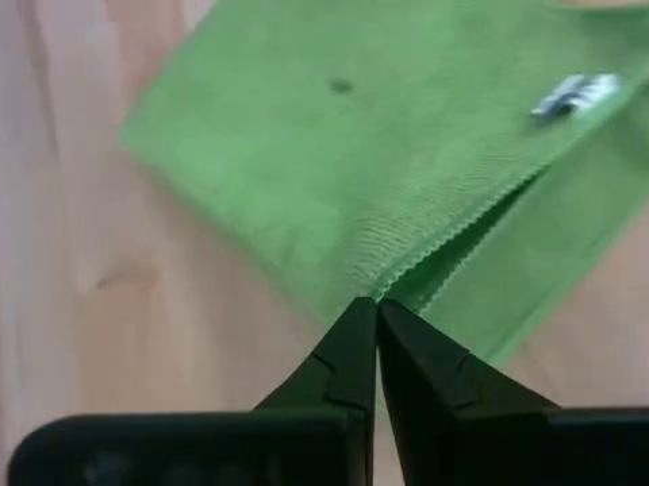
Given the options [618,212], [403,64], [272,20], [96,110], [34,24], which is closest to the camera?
[618,212]

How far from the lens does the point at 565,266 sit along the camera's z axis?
15.6 centimetres

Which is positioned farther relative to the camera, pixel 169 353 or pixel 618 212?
pixel 169 353

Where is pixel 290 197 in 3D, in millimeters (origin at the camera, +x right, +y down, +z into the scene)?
(-14, -19, 185)

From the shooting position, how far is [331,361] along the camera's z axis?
7.1 centimetres

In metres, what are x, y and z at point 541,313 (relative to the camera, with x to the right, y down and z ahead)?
(0.078, 0.026, 0.156)

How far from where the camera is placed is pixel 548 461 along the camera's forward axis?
38mm

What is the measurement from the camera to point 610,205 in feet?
0.516

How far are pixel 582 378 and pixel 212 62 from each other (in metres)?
0.209

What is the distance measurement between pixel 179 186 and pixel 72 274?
0.069m

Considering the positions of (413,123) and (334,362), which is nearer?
(334,362)

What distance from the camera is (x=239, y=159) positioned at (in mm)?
199

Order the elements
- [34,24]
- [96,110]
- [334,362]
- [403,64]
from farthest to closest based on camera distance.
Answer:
[34,24] → [96,110] → [403,64] → [334,362]

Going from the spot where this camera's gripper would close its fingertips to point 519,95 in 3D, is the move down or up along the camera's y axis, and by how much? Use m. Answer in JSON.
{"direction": "up", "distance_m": 0.074}

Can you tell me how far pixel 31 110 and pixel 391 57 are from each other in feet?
0.667

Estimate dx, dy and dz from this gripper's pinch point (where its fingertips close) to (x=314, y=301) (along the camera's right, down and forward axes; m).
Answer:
(-0.019, 0.004, 0.062)

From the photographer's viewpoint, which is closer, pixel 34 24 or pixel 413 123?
pixel 413 123

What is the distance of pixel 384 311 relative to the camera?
9.6cm

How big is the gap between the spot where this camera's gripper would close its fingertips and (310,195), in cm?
8.6

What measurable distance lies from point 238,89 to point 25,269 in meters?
0.140

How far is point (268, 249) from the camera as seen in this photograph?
0.601ft

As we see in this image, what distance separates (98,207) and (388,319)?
18.5 cm

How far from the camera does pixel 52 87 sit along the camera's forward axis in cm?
25.4

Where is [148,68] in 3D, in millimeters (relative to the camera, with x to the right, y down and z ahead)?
(-94, -93, 238)

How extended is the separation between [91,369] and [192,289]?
59 millimetres

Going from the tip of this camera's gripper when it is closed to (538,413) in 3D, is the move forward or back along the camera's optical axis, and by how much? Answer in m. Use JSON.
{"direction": "back", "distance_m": 0.068}

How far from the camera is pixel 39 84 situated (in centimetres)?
25.7
